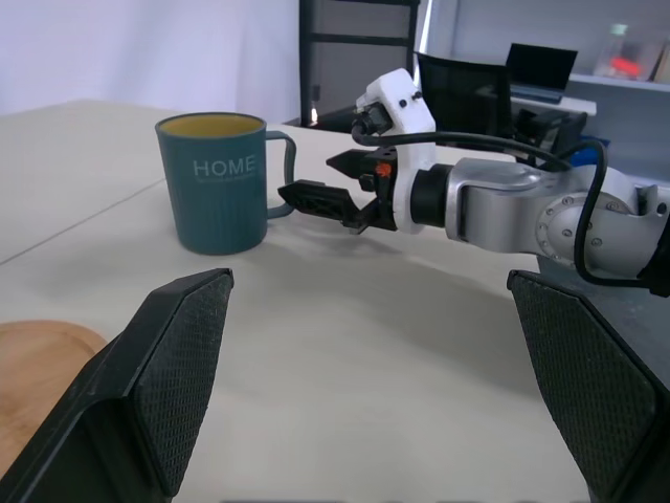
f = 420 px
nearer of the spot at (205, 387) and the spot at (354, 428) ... spot at (205, 387)
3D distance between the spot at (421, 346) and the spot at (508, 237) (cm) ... 9
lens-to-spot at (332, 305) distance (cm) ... 28
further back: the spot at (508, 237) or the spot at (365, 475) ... spot at (508, 237)
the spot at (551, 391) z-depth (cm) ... 8
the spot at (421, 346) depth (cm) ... 25
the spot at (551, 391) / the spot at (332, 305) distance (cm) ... 20
